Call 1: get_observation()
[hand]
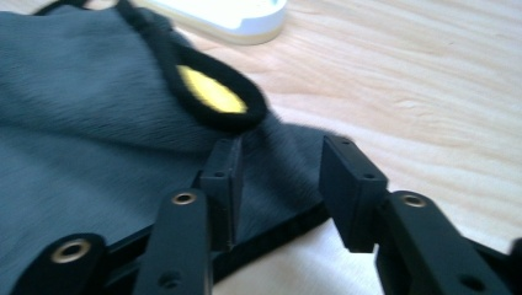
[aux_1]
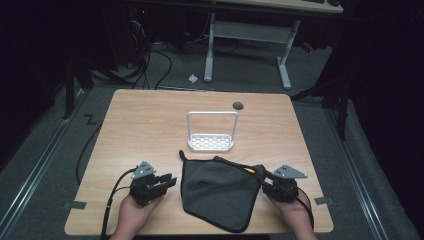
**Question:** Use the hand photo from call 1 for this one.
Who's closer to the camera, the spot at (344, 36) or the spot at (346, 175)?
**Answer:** the spot at (346, 175)

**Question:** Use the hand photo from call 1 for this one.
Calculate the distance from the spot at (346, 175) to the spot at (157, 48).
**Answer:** approx. 12.4 cm

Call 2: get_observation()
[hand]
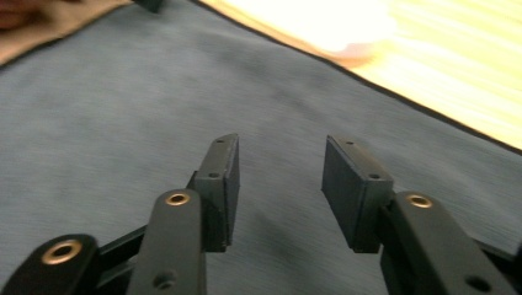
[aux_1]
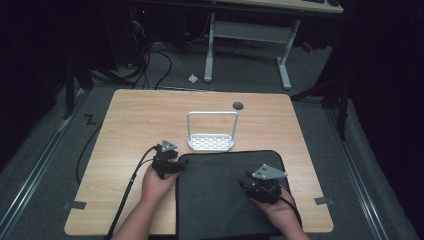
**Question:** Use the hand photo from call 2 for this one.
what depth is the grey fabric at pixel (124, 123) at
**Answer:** approx. 17.6 cm

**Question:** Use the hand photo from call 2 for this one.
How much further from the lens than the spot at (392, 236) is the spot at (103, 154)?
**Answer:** approx. 9.7 cm

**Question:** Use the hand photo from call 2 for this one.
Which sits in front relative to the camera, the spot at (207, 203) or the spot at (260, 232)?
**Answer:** the spot at (207, 203)

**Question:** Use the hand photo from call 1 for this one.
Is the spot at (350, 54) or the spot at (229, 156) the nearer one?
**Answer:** the spot at (229, 156)

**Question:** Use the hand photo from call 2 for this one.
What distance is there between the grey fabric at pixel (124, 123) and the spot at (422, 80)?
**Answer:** approx. 22.1 cm

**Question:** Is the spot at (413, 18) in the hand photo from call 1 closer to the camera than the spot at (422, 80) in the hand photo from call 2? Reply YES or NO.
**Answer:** NO

